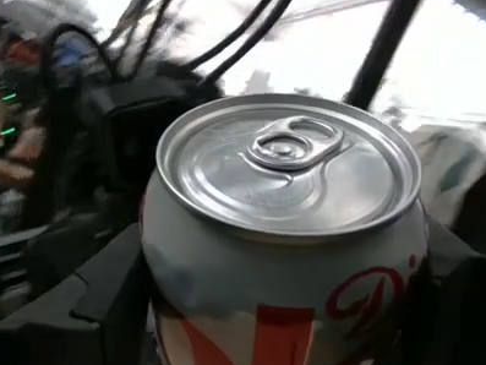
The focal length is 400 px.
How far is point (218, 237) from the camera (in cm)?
7.2
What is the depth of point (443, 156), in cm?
207.4
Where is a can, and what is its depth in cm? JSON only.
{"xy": [282, 217], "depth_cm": 7.1}
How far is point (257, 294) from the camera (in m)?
0.07
